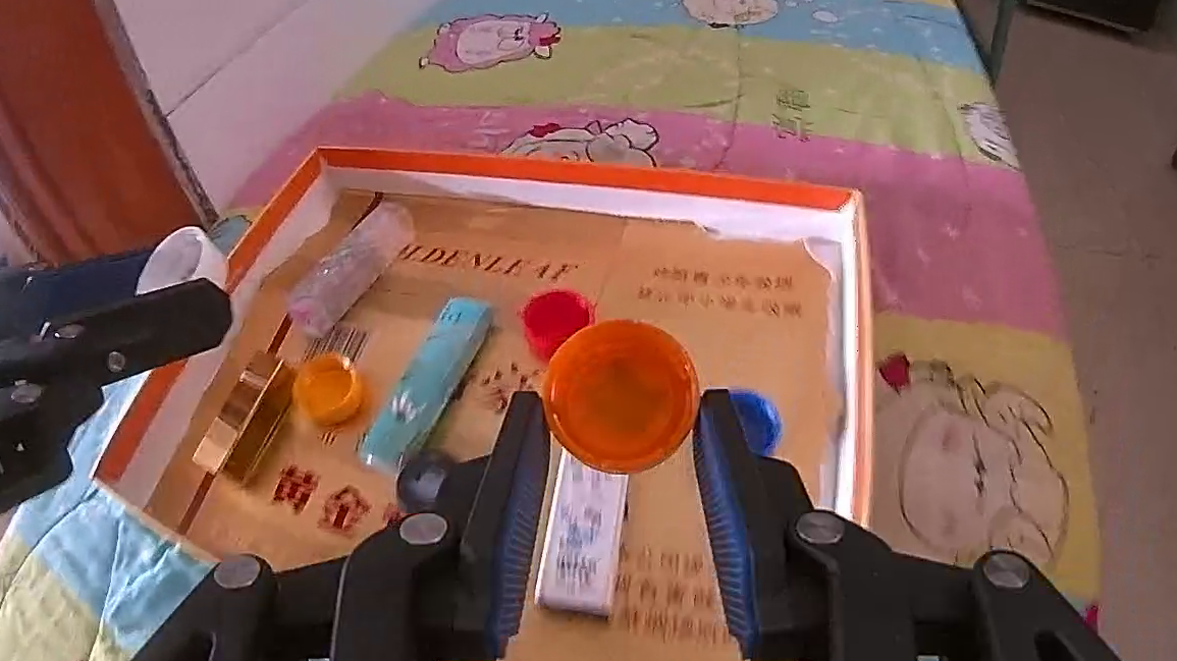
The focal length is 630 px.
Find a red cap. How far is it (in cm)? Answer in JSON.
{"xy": [557, 318], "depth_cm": 25.9}
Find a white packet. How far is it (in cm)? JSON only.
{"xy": [583, 530], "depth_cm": 19.6}
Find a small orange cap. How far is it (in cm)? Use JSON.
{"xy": [328, 389], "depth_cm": 24.4}
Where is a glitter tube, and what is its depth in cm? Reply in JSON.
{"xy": [346, 270], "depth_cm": 27.6}
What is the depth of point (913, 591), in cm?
6.8
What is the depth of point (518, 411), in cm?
11.3
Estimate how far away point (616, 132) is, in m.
0.378
